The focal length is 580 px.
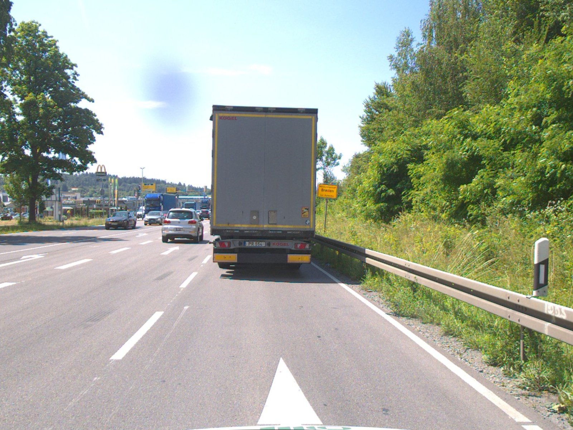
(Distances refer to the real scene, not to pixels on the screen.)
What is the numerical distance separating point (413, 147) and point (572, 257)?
18.7m

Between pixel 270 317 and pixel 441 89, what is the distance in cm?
3042

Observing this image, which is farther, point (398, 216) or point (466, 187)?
point (398, 216)

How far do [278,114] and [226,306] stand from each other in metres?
5.74

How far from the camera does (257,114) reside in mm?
13732

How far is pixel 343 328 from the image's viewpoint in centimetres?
793

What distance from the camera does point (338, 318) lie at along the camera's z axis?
8687mm

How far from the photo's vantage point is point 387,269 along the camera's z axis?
11.7 meters

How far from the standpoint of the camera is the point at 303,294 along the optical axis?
446 inches

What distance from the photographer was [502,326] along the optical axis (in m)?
6.60

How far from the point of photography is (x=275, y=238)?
1736 centimetres

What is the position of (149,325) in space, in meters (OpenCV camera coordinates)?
(-1.89, 1.46, 7.95)

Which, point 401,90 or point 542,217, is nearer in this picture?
point 542,217

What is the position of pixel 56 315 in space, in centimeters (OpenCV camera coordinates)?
(-340, 142, 851)

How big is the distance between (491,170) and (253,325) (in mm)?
12811

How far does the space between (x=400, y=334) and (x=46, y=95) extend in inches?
2102

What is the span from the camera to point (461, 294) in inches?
302

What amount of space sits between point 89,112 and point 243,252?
42728 mm

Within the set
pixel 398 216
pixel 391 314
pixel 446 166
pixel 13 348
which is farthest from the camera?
pixel 398 216

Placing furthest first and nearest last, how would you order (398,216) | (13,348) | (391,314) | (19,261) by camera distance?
(398,216) → (19,261) → (391,314) → (13,348)

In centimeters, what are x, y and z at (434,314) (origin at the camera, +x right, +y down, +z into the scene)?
(222, 142, 871)

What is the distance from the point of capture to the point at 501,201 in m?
17.6

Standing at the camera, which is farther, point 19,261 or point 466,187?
point 466,187
